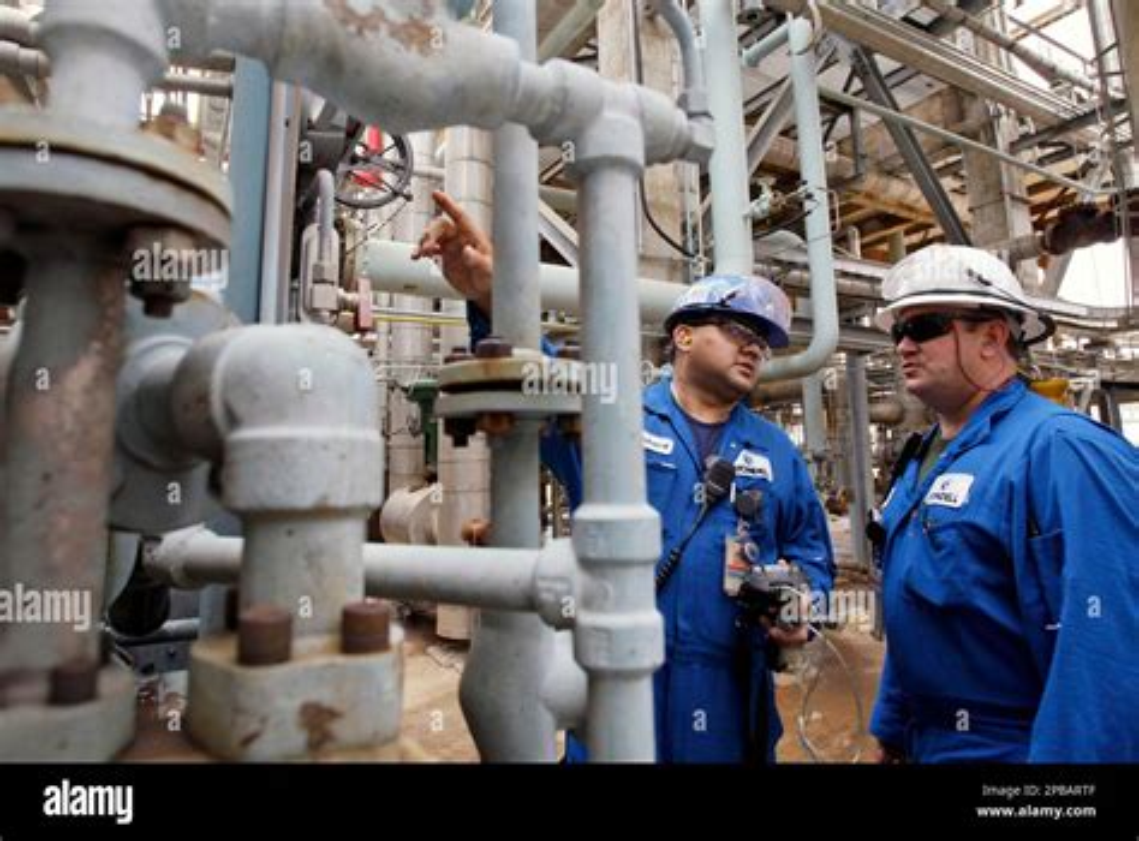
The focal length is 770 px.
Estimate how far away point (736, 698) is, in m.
1.324
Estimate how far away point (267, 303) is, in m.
1.018
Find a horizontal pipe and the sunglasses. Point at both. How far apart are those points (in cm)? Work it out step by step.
Horizontal pipe: at (380, 568), depth ≈ 75.7 cm
Sunglasses: at (931, 325), depth ≈ 130.2 cm
Difference in the image plane ≈ 85.4 cm
Depth difference = 130.2 - 75.7 = 54.5 cm
Total distance = √(difference in the image plane² + depth difference²) = √(85.4² + 54.5²) = 101.3 cm
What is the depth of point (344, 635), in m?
0.566
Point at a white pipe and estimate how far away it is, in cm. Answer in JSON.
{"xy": [815, 215], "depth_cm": 217.7}
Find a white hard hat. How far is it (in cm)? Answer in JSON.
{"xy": [959, 287], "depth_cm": 127.5}
